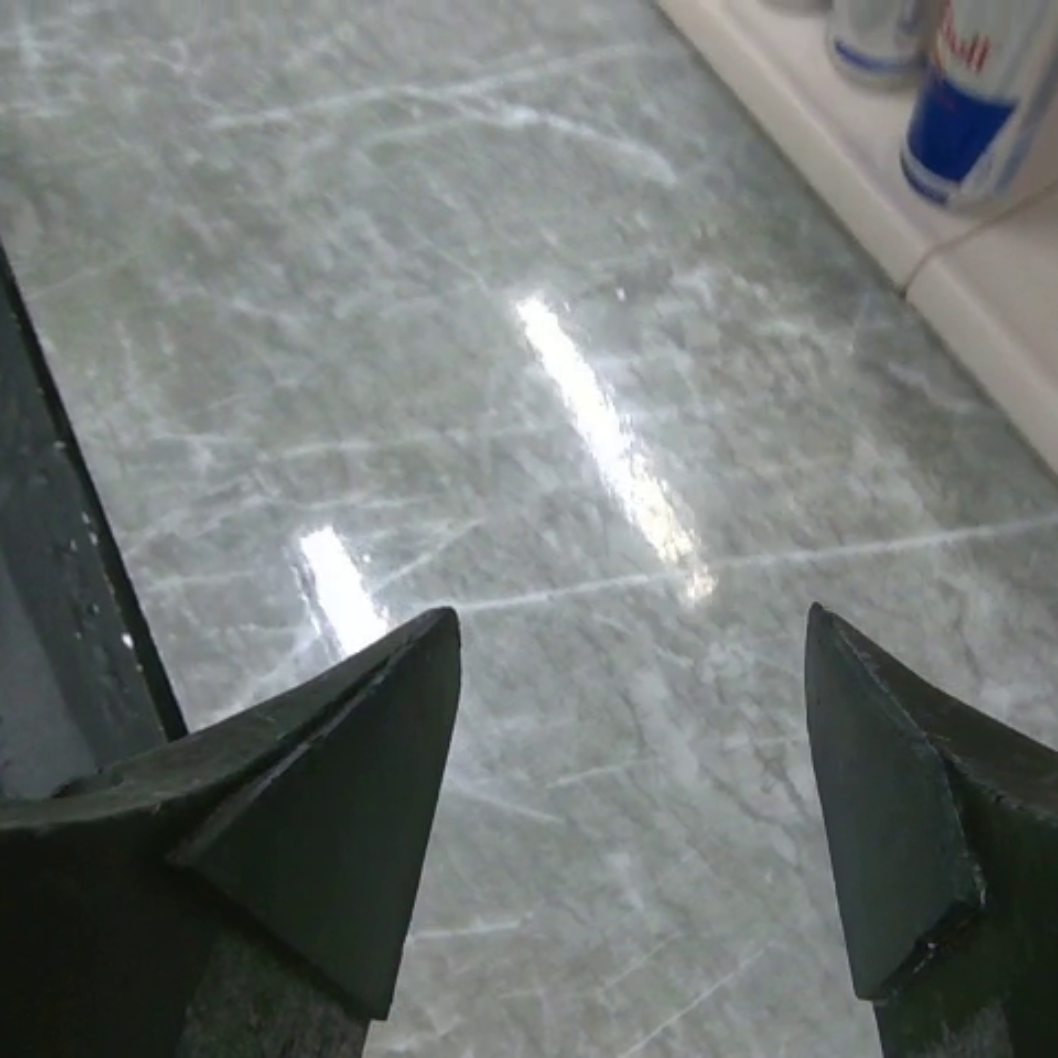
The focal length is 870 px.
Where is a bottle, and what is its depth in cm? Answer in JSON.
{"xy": [1001, 56], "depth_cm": 31.5}
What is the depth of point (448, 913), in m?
0.330
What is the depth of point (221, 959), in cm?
7.1
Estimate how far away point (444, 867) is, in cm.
33.6
